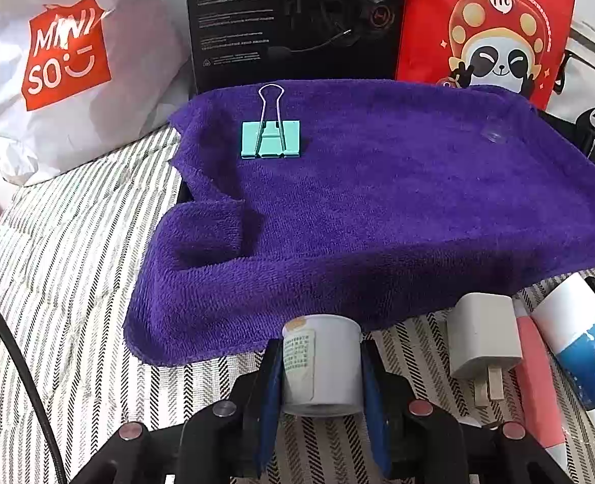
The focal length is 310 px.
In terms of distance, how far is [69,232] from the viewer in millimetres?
185

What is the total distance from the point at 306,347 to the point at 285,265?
0.028m

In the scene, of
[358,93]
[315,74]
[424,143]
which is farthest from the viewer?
[315,74]

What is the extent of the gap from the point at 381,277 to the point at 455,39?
29.3 centimetres

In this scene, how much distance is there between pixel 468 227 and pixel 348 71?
0.213 meters

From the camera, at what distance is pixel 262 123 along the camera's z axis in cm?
21.0

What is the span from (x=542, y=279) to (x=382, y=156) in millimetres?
139

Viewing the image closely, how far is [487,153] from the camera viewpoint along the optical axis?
23.0 cm

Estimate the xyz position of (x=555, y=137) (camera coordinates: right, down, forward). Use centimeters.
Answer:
(25.3, -11.3, 22.0)

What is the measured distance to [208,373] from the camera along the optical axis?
11.8 cm

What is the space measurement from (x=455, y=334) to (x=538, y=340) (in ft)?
0.145

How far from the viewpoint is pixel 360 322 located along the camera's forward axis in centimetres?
12.4

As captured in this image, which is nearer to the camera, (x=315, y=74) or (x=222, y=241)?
(x=222, y=241)

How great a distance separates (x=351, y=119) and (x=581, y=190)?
8.82 inches

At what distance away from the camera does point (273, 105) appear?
0.811 ft

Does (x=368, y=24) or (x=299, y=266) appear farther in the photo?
(x=368, y=24)

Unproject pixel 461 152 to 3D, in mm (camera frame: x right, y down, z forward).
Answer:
(135, -78, 228)

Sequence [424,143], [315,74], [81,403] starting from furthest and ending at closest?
[315,74] → [424,143] → [81,403]

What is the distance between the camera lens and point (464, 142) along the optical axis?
0.241 meters

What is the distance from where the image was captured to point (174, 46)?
242mm

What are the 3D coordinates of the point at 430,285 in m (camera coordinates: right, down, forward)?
(0.053, 0.017, 0.117)

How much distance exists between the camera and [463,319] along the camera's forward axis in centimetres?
10.8

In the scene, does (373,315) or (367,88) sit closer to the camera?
(373,315)
